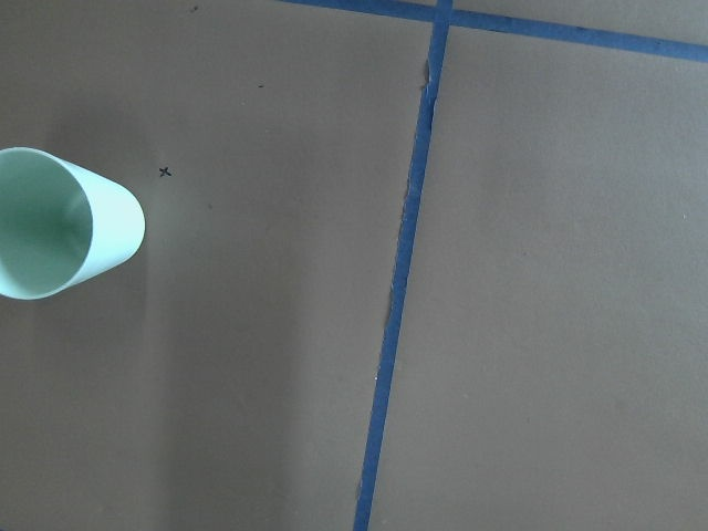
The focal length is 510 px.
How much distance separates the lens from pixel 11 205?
29.0cm

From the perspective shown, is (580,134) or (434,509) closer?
(580,134)

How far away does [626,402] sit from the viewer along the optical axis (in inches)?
13.42

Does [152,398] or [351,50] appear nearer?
[351,50]

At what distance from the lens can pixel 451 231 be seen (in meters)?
0.335

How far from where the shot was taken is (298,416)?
347 mm

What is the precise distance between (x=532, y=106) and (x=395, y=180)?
3.90 inches

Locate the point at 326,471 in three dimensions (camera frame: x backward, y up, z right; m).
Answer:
(-0.349, -0.142, -0.019)

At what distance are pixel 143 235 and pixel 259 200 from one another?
8.1 cm

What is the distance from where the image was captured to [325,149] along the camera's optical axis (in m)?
0.332

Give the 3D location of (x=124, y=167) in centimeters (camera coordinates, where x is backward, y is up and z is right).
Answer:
(-33.6, 6.3, -15.2)

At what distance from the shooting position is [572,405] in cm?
34.2

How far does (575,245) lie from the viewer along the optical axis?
0.333m

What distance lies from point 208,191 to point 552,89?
0.231m

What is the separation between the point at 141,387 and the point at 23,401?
83 mm

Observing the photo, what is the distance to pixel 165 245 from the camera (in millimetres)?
340

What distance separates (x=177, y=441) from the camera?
350 millimetres

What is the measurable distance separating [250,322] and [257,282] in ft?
0.090

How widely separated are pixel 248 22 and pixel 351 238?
15.3 centimetres

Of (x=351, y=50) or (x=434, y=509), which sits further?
(x=434, y=509)

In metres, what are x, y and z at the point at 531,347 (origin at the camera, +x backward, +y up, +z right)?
(-0.339, -0.056, 0.117)
